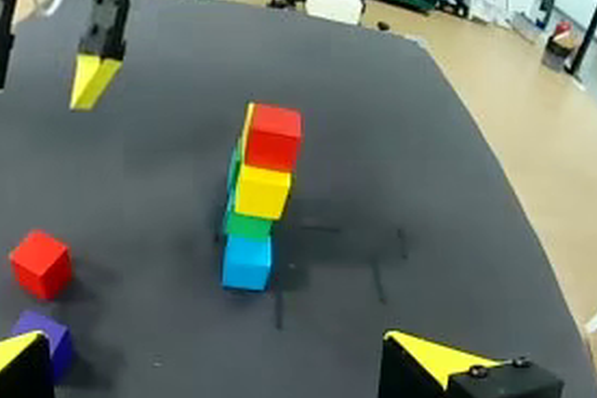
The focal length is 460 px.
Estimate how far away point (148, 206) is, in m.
0.373
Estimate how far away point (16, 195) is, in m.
0.356
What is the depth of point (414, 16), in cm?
354.0
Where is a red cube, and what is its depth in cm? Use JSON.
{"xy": [42, 258], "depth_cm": 27.8}
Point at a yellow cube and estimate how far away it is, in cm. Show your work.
Pixel: (264, 189)
Opposite edges: (235, 188), (286, 198)
Size in pixels = sqrt((286 - 235)**2 + (198 - 188)**2) = 52 px
Physical size ~ 3.3 cm
Distance = focal length * physical size / size in pixels = 460 * 3.3 / 52 = 29.2 cm
